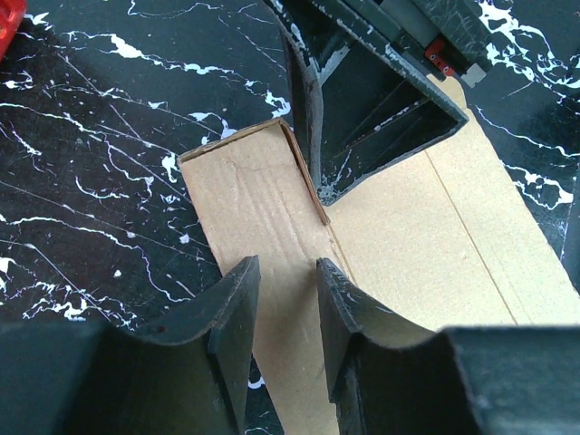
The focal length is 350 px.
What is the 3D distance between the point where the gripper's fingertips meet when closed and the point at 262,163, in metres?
0.05

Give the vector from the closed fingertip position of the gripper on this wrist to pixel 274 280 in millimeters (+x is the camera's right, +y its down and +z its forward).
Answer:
(-5, 6, 2)

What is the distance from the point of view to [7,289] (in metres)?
0.23

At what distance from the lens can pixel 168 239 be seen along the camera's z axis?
23.9 cm

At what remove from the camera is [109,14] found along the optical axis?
27.1 centimetres

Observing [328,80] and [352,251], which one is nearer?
[328,80]

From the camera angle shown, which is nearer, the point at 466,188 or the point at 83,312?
the point at 83,312

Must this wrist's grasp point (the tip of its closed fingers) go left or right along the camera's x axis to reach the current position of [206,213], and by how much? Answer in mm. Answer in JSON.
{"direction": "left", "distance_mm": 36}

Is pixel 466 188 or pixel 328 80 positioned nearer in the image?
pixel 328 80

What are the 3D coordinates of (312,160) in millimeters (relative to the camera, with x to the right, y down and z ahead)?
(10, -27, 161)

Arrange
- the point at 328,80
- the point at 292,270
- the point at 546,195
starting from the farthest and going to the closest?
the point at 546,195
the point at 292,270
the point at 328,80

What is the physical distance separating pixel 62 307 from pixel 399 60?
24.0cm

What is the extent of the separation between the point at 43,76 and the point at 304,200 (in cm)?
23.4

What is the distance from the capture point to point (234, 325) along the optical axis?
8.9 cm

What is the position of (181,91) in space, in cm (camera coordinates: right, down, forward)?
(-8.2, -9.6, 26.1)

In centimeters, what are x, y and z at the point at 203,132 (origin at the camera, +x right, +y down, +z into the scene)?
(-6.4, -6.4, 25.6)

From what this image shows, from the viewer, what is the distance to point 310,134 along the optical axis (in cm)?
14.7

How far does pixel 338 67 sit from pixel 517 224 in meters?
0.20

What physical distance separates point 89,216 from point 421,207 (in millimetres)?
231

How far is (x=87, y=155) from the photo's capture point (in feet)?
0.81

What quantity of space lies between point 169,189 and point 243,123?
0.07 metres

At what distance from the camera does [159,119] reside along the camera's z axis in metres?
0.26

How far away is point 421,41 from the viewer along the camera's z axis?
12.4 centimetres

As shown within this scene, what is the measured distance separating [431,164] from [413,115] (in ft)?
0.40

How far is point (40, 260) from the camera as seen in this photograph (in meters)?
0.23

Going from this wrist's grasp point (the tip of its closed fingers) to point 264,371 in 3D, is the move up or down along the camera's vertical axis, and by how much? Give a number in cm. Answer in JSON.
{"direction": "down", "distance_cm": 4.2}

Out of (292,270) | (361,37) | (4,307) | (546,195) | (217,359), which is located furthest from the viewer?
(546,195)
